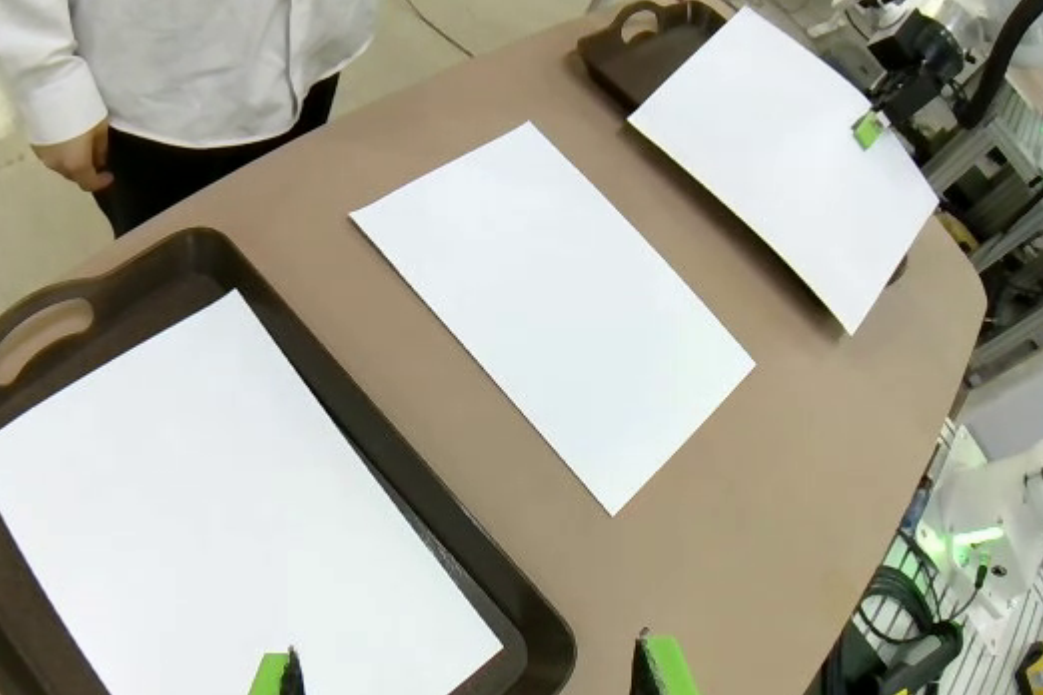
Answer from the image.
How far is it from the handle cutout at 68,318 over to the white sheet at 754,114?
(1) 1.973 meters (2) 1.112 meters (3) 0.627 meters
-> 3
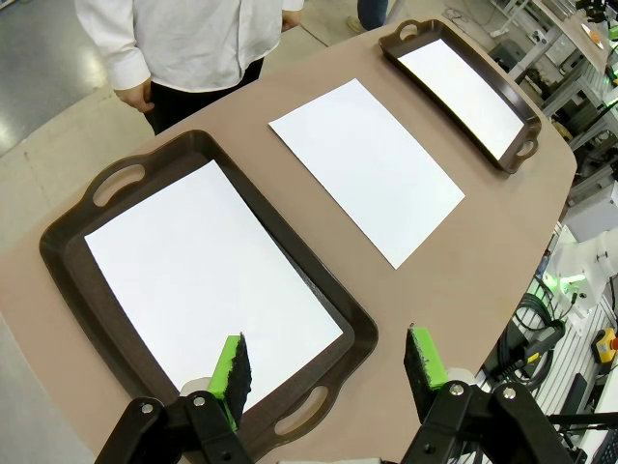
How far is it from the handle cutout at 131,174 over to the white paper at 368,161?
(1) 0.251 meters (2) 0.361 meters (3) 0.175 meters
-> 2
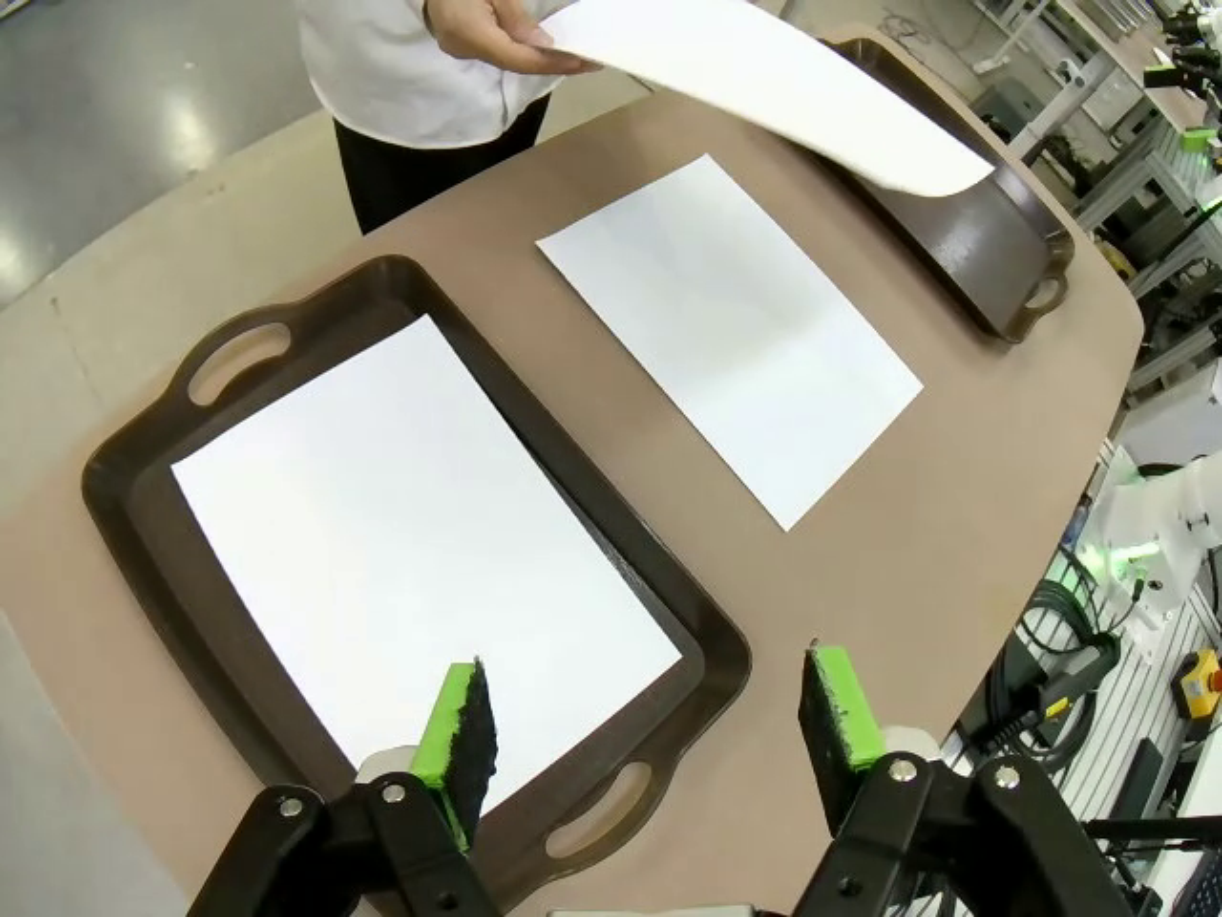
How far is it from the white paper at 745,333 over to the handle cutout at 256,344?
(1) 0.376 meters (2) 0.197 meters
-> 1
